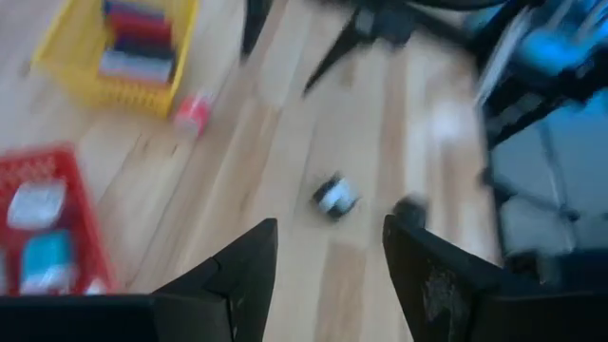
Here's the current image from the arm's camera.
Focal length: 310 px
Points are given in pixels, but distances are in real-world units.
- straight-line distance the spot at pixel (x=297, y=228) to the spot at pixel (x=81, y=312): 29.1 centimeters
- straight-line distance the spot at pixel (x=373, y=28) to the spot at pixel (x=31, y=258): 31.1 centimeters
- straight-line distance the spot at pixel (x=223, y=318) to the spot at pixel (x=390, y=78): 49.3 centimeters
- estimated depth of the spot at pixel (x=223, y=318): 5.5 centimeters
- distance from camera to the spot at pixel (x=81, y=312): 3.4 centimeters
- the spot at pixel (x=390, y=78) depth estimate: 48.9 centimeters
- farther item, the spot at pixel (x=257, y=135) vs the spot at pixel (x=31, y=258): The spot at pixel (x=257, y=135)
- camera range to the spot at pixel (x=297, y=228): 32.2 centimeters
